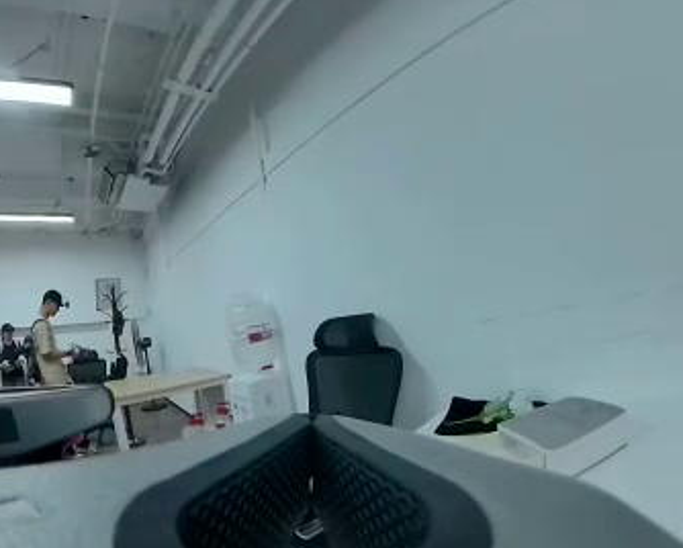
> Can the camera see the box right now? Yes or no?
yes
